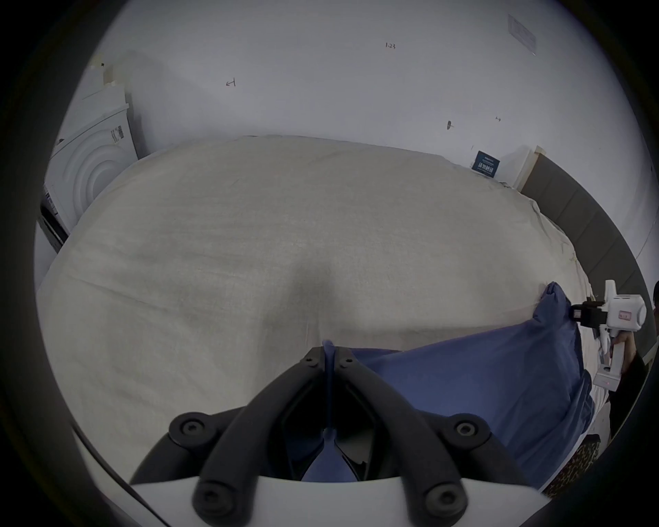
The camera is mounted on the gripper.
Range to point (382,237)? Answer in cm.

29.3 centimeters

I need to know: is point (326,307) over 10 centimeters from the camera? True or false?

true

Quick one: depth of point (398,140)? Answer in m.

0.725 meters

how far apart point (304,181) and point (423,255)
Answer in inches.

10.8 inches

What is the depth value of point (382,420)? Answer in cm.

4.9 centimeters

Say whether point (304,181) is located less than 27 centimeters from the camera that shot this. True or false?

false

